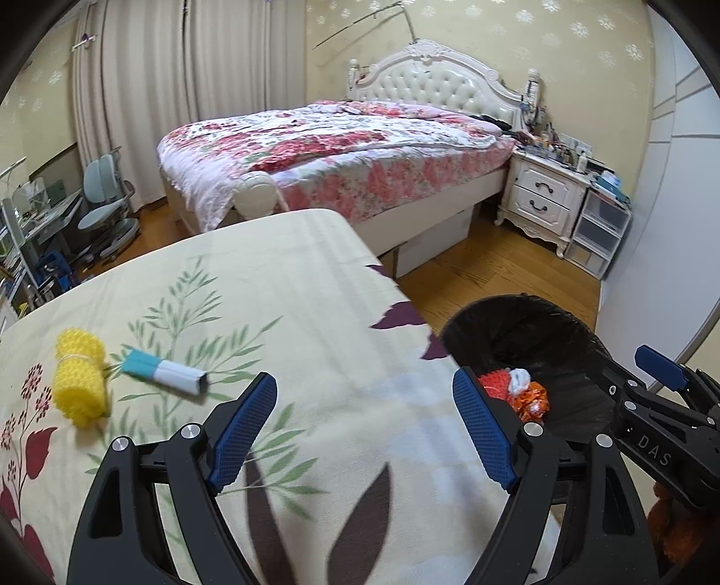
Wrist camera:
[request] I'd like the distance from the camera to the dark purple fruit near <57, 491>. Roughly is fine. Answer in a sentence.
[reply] I can't find the dark purple fruit in this picture.
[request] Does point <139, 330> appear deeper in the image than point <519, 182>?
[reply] no
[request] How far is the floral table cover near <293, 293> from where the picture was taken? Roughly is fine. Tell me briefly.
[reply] Around 23 centimeters.
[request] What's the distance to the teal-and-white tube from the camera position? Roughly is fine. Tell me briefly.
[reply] About 16 centimeters from the camera.
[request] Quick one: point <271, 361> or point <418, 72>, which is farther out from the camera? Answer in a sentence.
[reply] I think point <418, 72>.
